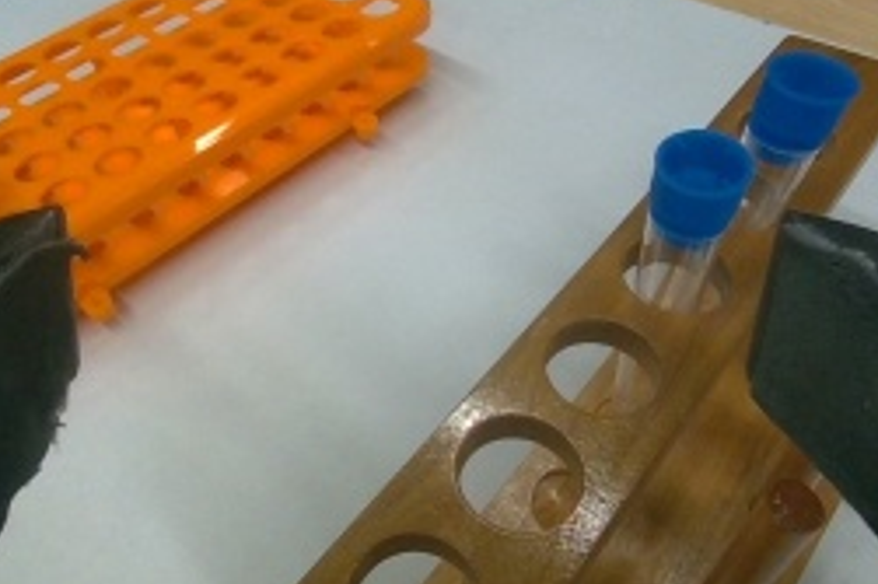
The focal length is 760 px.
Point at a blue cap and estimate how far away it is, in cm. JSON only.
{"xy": [704, 162], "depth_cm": 13.6}
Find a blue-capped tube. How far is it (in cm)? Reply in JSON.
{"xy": [813, 85], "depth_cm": 14.7}
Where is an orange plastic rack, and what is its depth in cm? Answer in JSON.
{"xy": [159, 106], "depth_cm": 30.2}
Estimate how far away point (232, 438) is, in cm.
24.6
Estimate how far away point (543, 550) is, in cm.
12.8
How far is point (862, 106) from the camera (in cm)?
19.8
